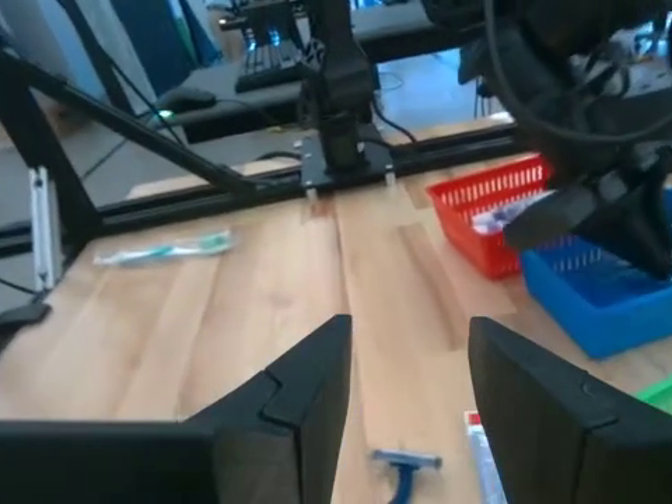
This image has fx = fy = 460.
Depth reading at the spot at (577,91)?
Approximately 28.0 centimeters

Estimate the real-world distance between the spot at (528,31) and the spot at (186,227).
Approximately 47.1 centimeters

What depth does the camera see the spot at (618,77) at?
Approximately 26.9 centimeters

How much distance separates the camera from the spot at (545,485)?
Approximately 6.6 centimeters

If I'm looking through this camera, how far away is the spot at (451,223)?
Approximately 42.3 centimeters

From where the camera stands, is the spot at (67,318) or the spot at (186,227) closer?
The spot at (67,318)

